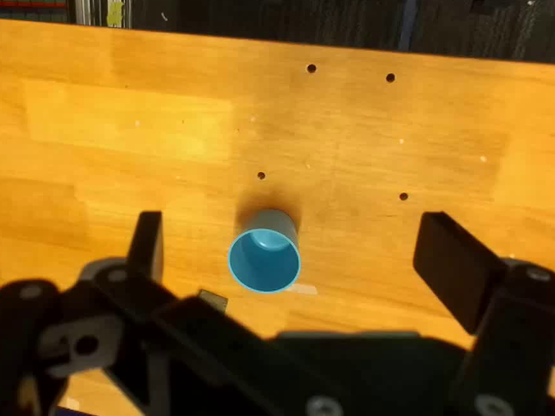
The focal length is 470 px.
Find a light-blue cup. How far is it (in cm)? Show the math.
Location: (262, 253)
Opposite edges: (264, 210), (264, 292)
Size in the image = 292 - 210 = 82 px
Physical size ~ 9.5 cm
Distance = focal length * physical size / size in the image = 470 * 9.5 / 82 = 54.5 cm
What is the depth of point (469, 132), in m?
0.484
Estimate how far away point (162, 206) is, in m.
0.607
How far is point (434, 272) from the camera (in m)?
0.149
